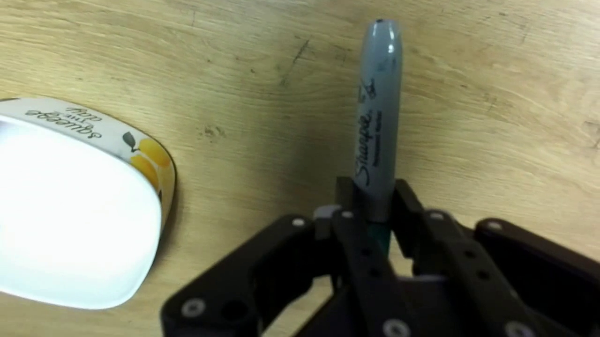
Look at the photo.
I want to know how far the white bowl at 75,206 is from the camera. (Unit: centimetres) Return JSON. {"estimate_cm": 33.7}
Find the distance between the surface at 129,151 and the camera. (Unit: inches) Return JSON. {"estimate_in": 10.3}
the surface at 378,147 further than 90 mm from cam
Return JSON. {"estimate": true}
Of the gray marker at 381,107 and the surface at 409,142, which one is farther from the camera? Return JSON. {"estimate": "surface at 409,142"}
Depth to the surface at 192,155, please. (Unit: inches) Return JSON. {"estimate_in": 12.6}
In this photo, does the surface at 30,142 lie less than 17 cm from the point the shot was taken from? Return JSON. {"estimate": false}
